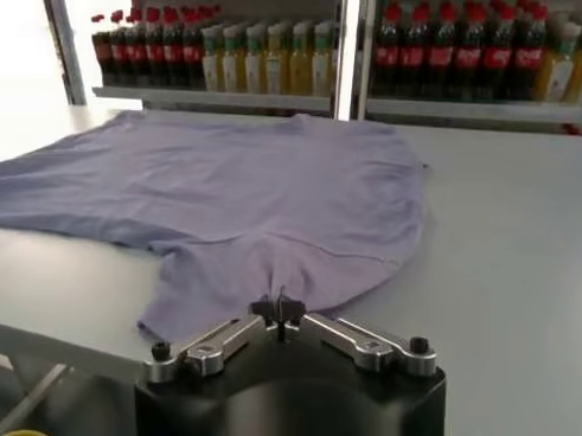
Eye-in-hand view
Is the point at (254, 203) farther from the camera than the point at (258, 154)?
nope

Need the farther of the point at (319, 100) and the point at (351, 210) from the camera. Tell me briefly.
The point at (319, 100) is the more distant one.

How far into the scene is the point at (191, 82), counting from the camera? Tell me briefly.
I'd say 52.0in.

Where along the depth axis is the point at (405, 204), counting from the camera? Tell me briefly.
I'd estimate 17.1in.

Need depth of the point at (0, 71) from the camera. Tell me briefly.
88.7in.

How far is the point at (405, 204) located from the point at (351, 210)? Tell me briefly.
Roughly 2.4in.

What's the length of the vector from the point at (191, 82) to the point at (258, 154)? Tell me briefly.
It comes to 34.8in.

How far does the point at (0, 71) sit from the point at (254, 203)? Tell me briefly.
103.7in

